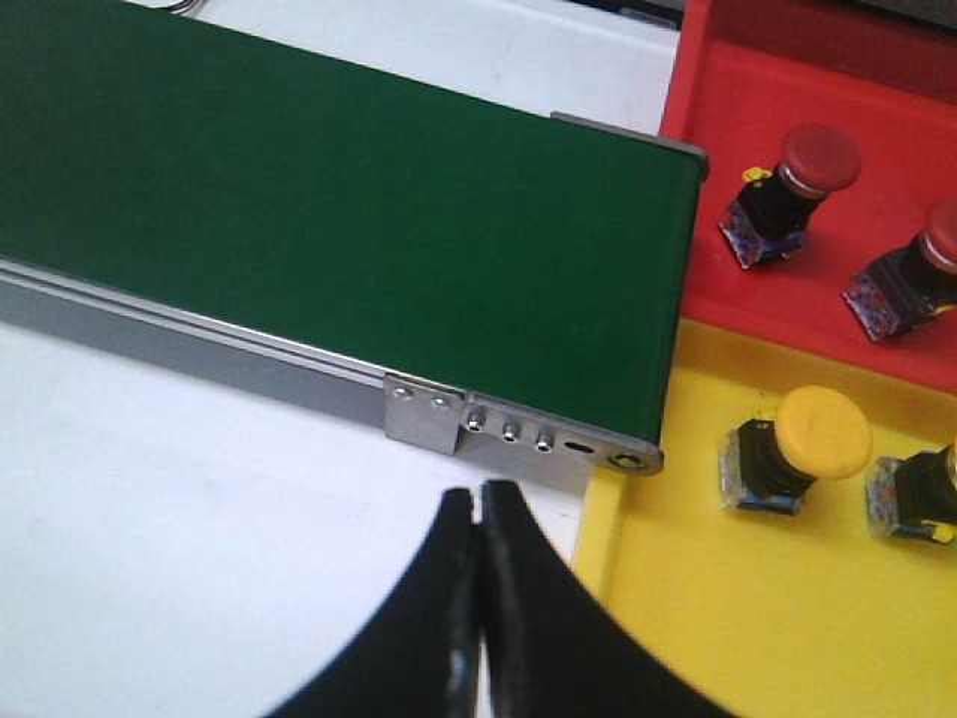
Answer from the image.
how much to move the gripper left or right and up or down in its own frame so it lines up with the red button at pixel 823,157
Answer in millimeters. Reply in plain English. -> In the gripper's frame, pointing the fingers straight at the red button at pixel 823,157 calls for a shift of 157 millimeters to the right and 30 millimeters up.
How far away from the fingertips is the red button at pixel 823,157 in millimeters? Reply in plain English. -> Around 301 millimeters, I'd say.
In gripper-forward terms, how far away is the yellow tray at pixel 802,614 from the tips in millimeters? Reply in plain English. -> 165 millimeters along the approach axis.
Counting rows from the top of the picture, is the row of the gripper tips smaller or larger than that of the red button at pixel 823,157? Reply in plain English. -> The row number is larger for the gripper tips.
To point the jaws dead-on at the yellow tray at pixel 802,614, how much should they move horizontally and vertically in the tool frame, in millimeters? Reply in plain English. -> Move the gripper 139 millimeters to the right and 154 millimeters down.
